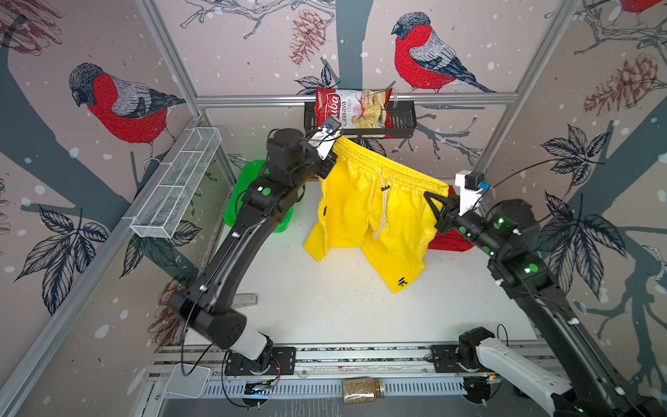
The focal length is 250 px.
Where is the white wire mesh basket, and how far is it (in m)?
(199, 145), 0.929 m
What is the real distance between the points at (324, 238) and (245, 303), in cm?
34.0
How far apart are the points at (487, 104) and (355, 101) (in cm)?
53.1
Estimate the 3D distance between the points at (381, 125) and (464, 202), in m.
0.464
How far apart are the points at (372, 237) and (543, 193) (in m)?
0.592
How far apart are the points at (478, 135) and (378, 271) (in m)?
0.728
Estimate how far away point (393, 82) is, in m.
0.934
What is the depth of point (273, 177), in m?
0.505
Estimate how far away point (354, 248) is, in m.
0.992
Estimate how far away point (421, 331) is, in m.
0.802
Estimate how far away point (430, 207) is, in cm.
61.9
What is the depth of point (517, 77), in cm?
90.7
